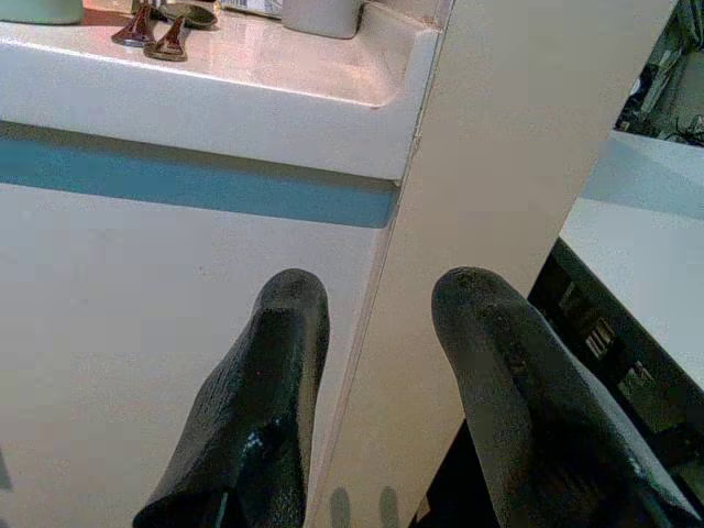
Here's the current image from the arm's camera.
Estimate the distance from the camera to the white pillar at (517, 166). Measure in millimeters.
229mm
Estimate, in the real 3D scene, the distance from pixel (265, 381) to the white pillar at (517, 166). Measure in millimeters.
204mm
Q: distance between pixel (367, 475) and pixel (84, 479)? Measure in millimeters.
256mm
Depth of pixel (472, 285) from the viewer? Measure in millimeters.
92mm
